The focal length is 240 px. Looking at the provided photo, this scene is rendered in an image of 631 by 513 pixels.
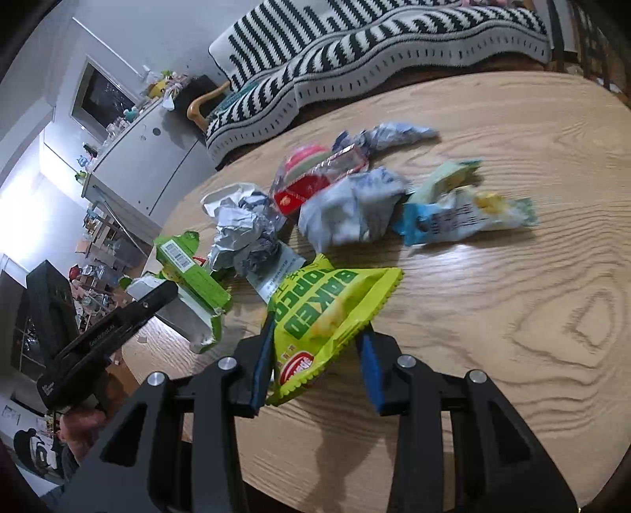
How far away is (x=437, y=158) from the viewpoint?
0.687 ft

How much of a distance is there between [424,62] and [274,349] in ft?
2.966

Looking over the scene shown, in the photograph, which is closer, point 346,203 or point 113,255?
point 346,203

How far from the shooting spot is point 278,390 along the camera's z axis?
90 mm

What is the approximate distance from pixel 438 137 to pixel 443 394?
0.258 meters

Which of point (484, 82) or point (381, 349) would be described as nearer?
point (381, 349)

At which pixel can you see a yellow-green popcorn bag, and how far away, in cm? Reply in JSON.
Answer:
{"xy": [334, 312], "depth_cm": 9.9}

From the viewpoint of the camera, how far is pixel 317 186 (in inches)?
7.99

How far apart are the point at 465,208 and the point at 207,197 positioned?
0.281 m

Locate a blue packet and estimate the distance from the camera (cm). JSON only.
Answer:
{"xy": [454, 221], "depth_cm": 15.1}

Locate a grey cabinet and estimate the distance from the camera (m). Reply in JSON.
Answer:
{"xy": [150, 169], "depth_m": 1.136}

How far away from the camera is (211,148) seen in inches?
40.17

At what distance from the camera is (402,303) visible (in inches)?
6.52

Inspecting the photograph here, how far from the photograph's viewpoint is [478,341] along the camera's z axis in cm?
12.2

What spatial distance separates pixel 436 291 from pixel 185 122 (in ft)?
6.104

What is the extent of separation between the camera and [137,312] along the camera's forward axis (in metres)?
0.154

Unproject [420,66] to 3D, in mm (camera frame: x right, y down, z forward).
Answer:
(351, -641, 563)

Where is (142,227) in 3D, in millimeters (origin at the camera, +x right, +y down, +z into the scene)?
(-1056, -182, 1191)

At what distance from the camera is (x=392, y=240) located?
19.6 cm

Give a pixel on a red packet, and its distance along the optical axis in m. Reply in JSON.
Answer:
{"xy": [315, 181], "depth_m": 0.203}

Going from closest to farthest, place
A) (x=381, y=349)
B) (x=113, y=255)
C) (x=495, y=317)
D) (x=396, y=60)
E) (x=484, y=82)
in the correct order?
(x=381, y=349) → (x=495, y=317) → (x=484, y=82) → (x=396, y=60) → (x=113, y=255)
